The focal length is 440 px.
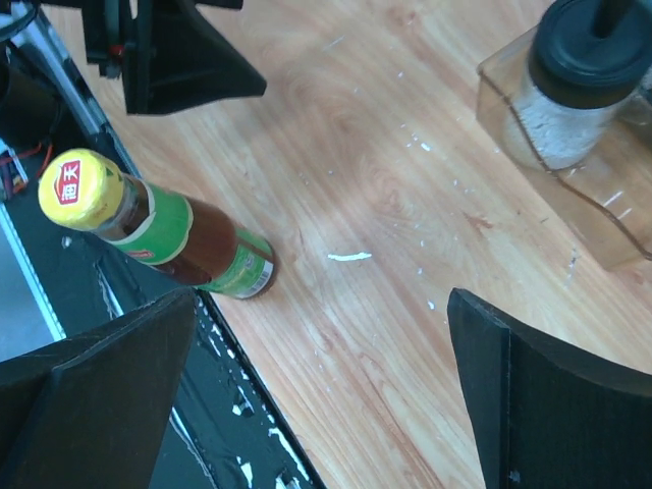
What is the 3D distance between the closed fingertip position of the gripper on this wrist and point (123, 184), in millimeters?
102

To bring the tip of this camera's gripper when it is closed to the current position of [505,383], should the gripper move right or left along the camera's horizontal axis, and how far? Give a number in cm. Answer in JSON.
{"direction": "right", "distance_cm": 4.3}

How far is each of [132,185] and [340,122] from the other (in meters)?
0.22

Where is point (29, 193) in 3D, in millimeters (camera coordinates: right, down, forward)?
(-285, -50, 425)

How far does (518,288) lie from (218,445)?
0.25 metres

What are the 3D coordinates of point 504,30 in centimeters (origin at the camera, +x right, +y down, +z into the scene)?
(14.9, -17.8, 35.6)

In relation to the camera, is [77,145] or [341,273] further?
[77,145]

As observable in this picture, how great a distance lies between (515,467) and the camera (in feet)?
0.31

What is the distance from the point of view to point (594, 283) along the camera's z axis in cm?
29.8

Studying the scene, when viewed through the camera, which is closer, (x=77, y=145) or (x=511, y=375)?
(x=511, y=375)

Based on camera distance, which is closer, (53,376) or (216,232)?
(53,376)

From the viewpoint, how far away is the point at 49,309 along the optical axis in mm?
392

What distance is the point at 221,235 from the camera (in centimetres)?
26.0

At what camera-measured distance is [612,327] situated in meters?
0.29

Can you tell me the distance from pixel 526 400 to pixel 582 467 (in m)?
0.02

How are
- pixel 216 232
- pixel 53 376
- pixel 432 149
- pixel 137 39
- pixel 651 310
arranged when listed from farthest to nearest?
pixel 432 149, pixel 651 310, pixel 216 232, pixel 137 39, pixel 53 376

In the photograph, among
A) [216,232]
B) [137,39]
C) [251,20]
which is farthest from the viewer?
[251,20]

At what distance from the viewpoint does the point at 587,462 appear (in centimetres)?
6.7

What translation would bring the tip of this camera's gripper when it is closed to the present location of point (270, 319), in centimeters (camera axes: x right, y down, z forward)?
(-4.1, 4.0, 19.7)

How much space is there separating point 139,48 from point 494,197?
0.25m

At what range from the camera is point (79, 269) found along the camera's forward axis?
1.288 ft

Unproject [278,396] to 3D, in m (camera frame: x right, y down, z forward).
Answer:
(-0.035, 0.114, 0.331)

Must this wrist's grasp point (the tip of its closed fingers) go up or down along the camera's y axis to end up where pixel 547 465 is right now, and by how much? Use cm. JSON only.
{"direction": "down", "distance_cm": 2.2}

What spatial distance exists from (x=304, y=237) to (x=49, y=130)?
0.28 meters

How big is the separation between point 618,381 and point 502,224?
0.875 ft

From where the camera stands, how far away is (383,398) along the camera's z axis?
1.027 ft

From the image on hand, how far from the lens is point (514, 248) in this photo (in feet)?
1.04
